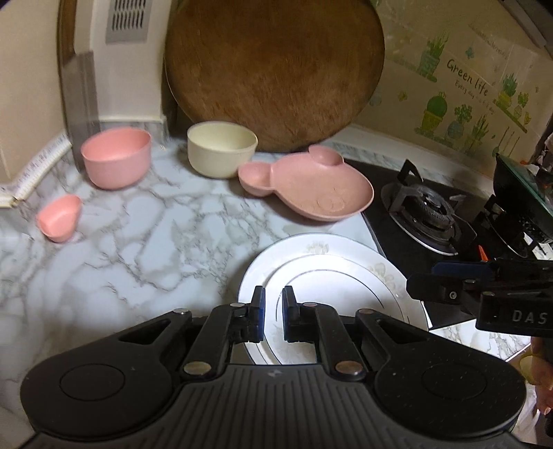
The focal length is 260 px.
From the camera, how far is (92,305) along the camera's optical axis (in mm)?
207

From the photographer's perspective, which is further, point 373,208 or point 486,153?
point 486,153

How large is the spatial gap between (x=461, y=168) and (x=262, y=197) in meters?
0.743

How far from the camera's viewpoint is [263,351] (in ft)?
0.660

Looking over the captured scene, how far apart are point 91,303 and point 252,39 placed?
418 mm

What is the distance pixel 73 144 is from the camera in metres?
0.306

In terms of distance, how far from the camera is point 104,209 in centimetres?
29.9

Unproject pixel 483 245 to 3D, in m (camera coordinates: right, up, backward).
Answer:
(0.490, -0.036, -0.458)

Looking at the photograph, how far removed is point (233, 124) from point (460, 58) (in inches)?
25.33

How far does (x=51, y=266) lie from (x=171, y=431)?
0.977 ft

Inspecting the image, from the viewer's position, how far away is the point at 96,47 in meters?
0.280

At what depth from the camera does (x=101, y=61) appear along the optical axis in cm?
30.1

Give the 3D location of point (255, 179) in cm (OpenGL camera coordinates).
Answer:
(-2.8, 7.8, -39.5)

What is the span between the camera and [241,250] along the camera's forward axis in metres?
0.308

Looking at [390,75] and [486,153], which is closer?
[390,75]

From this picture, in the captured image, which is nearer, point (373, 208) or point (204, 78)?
point (204, 78)

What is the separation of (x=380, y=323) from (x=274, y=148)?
45.0 cm

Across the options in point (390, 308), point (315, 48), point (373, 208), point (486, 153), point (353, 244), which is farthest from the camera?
point (486, 153)

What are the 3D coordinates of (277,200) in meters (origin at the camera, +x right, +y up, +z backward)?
(0.005, 0.046, -0.396)

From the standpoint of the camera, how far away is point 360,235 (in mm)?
384

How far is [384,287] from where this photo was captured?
281 mm

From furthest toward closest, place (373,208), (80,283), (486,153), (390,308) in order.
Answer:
1. (486,153)
2. (373,208)
3. (390,308)
4. (80,283)

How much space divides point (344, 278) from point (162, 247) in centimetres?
21.4
